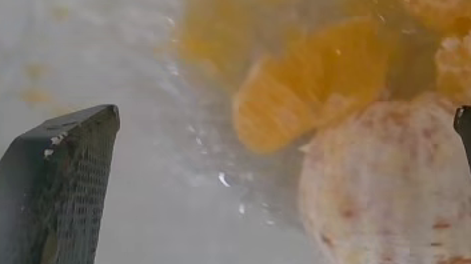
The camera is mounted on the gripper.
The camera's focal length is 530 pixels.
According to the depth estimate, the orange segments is 133 mm from the camera.
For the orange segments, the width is 25 mm.
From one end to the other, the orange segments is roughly 47 mm.
